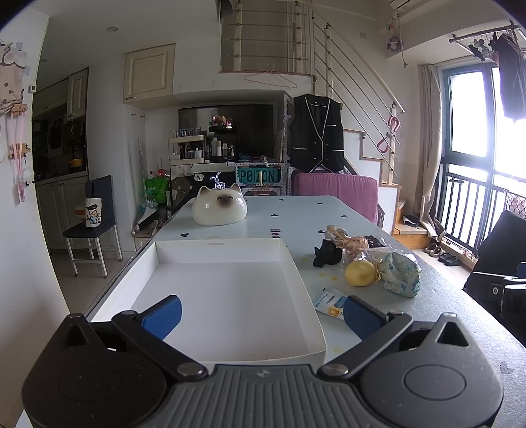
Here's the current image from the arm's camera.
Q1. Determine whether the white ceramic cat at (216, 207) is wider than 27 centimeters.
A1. no

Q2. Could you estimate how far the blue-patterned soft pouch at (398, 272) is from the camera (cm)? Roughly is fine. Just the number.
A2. 37

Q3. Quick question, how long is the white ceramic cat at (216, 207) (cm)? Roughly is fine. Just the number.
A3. 17

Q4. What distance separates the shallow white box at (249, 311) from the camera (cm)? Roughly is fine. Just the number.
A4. 35

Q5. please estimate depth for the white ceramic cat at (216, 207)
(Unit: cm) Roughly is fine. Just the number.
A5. 72

